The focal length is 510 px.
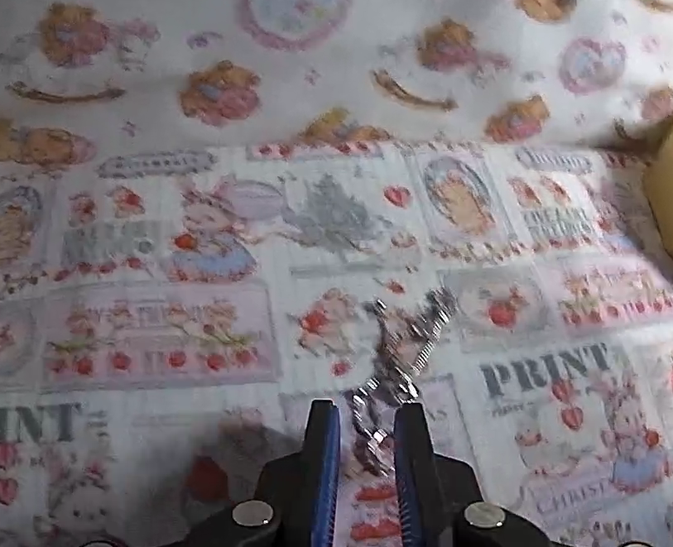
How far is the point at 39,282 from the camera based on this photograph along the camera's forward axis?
147 mm

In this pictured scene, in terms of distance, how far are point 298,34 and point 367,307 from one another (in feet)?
0.31

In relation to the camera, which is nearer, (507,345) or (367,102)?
(507,345)

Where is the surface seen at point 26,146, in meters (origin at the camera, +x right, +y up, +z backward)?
(-0.120, 0.050, -0.166)

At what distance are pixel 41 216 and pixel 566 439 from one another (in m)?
0.20

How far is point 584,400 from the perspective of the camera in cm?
15.6

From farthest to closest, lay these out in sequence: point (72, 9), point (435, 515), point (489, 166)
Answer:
1. point (489, 166)
2. point (72, 9)
3. point (435, 515)

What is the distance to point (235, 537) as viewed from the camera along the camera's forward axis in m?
0.07

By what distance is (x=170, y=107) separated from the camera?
171 mm

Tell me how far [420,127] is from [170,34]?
0.11m

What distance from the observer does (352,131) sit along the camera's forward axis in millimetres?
202

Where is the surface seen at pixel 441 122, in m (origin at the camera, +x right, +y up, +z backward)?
(0.045, 0.065, -0.209)

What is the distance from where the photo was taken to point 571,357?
0.16 metres

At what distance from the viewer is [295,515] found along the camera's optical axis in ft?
0.26

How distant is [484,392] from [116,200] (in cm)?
14.1

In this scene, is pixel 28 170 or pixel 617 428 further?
pixel 28 170

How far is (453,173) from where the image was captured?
204 mm

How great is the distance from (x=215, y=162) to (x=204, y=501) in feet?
0.40

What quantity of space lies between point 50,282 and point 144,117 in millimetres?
68

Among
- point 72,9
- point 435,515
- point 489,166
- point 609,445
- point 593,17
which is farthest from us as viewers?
point 489,166

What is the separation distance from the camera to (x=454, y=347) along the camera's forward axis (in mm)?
161

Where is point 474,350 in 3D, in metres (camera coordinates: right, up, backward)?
(0.045, -0.025, -0.162)

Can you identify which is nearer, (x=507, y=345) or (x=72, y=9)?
(x=72, y=9)
